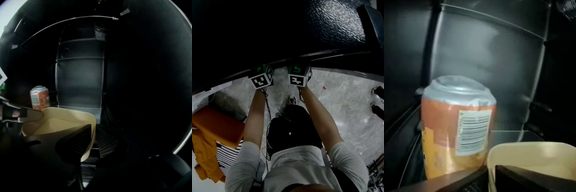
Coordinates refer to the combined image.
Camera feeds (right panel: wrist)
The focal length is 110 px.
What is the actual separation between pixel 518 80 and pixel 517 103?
66mm

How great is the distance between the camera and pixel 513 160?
0.444 feet

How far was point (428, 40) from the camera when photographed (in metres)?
0.224

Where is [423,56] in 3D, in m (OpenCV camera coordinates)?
(-0.114, -0.081, 0.218)

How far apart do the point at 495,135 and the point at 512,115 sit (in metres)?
0.078

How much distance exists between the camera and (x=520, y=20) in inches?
10.57

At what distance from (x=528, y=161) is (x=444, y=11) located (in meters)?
0.332

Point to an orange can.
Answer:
(456, 133)

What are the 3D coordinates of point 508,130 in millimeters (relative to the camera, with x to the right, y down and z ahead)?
(88, 104, 332)

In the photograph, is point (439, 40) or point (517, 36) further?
point (517, 36)

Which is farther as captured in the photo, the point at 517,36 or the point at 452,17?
the point at 517,36

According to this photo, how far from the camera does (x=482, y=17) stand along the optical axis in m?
0.250

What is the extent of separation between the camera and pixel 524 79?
0.308 m

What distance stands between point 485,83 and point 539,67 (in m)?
0.166

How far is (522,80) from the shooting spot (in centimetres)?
30.7

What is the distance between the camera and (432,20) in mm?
215

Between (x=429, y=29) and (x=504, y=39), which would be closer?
(x=429, y=29)

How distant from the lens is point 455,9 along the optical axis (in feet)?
0.762

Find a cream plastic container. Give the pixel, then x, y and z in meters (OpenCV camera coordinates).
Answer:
(548,160), at (0.102, 0.094, 0.136)
